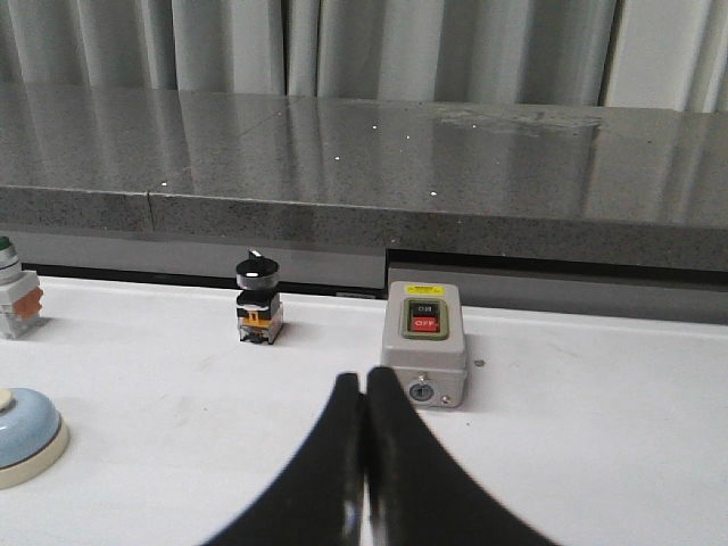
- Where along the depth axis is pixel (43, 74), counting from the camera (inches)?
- ~46.7 in
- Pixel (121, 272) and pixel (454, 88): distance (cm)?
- ~78.2 cm
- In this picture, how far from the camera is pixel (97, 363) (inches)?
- ~17.4 in
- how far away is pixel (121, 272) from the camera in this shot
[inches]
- ~22.7 in
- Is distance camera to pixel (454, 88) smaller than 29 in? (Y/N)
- N
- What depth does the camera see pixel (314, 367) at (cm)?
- ~44.3 cm
